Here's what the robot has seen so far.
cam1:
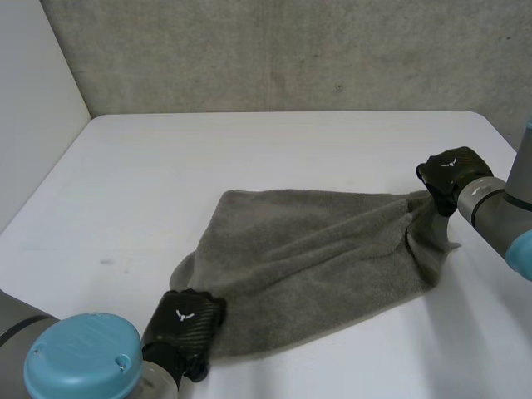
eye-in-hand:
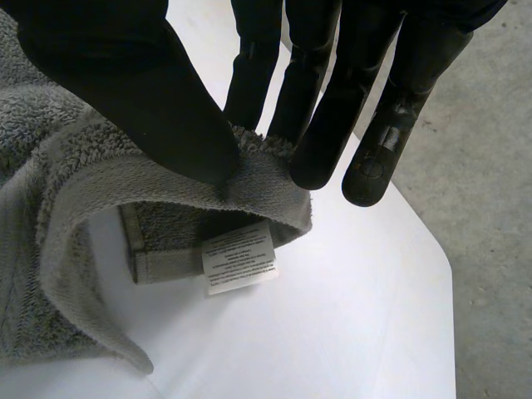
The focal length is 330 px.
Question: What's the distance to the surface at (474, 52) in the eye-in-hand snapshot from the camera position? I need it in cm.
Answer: About 48.1 cm

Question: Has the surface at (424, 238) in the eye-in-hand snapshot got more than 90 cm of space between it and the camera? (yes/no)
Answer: No

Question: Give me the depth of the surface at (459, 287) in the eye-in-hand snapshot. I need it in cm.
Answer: About 61.7 cm

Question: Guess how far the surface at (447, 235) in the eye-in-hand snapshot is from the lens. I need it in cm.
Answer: About 59.5 cm

